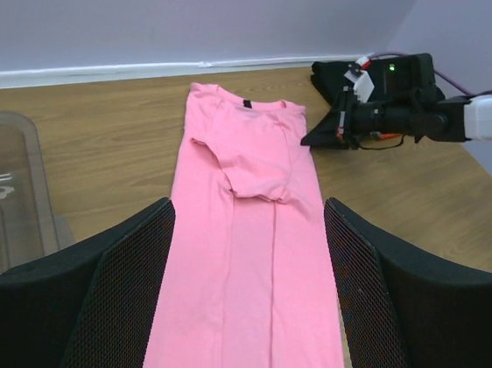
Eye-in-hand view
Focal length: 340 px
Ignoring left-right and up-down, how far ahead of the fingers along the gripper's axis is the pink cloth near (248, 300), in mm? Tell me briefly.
60 mm more.
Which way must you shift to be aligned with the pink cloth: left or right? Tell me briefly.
Hmm, left.
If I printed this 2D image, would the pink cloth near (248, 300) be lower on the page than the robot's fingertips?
Yes.
